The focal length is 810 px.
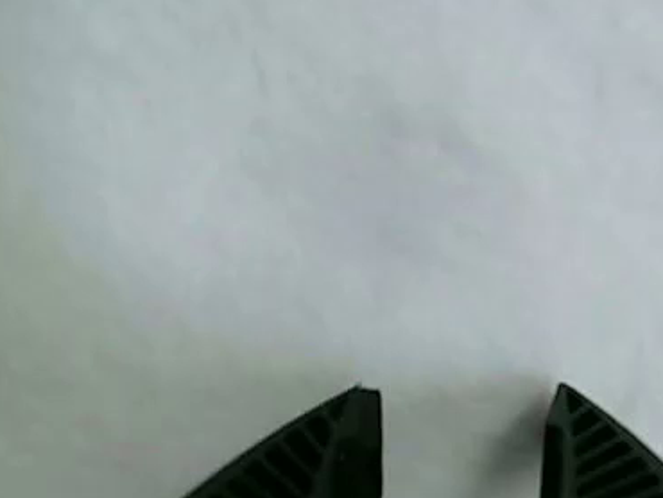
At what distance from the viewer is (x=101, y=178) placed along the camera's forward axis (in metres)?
0.150

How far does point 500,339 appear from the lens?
147 millimetres

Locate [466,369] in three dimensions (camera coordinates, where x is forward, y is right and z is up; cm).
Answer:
(14.8, 2.5, -2.2)

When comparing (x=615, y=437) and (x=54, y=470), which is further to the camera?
(x=54, y=470)

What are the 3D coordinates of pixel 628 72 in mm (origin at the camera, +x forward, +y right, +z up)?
(144, 53, 32)

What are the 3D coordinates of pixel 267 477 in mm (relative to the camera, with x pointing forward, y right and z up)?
(107, -8, -30)

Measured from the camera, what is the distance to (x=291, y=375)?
0.492 ft

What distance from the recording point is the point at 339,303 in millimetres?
149

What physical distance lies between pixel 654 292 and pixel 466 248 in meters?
0.036

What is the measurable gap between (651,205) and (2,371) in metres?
0.122

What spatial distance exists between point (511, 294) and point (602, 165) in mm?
29

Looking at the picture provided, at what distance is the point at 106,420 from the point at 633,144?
0.108 metres

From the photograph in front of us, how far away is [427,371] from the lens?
14.8cm

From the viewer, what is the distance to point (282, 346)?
0.149 meters

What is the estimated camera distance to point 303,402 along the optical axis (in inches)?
5.91

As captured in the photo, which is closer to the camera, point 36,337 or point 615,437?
point 615,437

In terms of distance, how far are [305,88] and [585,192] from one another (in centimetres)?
5.4

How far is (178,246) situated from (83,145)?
0.024 meters

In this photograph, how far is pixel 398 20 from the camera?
0.478ft

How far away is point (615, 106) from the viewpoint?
145 mm
